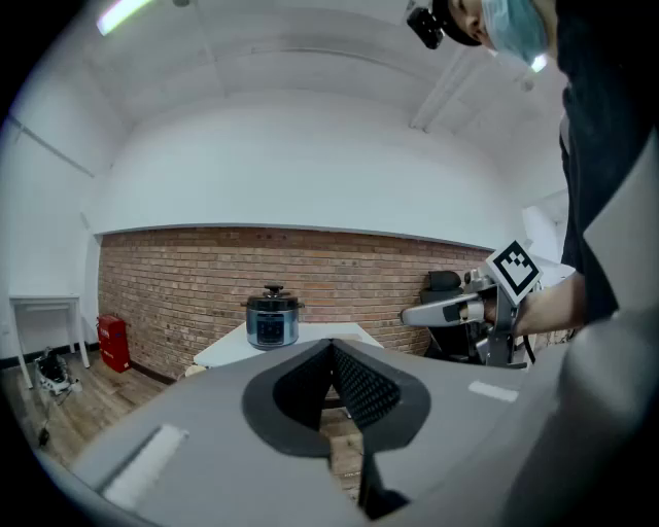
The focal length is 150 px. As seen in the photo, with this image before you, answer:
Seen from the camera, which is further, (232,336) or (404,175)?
(404,175)

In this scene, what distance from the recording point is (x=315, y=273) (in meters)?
1.120

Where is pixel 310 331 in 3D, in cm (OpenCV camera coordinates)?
(-11.5, 42.4, 88.9)

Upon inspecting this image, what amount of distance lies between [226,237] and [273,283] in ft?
1.710

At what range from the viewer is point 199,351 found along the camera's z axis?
90.3 cm

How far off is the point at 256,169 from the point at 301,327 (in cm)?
119.2

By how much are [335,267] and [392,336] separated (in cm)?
73.8

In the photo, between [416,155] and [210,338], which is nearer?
[210,338]

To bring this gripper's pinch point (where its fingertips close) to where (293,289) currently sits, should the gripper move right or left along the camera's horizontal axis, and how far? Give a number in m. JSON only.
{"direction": "left", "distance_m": 0.261}

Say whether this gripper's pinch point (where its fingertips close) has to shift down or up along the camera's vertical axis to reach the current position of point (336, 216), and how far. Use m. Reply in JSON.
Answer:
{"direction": "up", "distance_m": 0.371}

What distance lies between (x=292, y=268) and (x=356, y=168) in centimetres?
94.1

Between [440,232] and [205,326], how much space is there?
206.8 cm

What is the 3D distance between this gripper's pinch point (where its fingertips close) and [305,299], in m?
1.013

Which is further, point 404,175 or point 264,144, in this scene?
point 404,175

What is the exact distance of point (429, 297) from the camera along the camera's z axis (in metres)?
1.108

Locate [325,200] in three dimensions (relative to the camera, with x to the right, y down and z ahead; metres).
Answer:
(-0.025, -0.442, 1.057)

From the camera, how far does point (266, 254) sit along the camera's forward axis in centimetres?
108.5

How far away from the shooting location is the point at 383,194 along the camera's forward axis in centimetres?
113.8

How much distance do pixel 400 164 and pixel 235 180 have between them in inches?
55.33

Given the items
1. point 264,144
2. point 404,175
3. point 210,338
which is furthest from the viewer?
point 404,175

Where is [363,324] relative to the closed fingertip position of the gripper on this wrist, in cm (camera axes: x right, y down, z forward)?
(25.6, 42.5, 101.0)

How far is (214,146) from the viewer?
0.986 meters

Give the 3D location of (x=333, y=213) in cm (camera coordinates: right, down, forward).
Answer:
(2.6, -33.9, 105.0)

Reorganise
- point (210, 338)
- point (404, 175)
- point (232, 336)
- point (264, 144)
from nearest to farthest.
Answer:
point (232, 336)
point (210, 338)
point (264, 144)
point (404, 175)

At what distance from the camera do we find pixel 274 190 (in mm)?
1011

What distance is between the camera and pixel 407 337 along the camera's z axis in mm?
1159

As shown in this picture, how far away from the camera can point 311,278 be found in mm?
1111
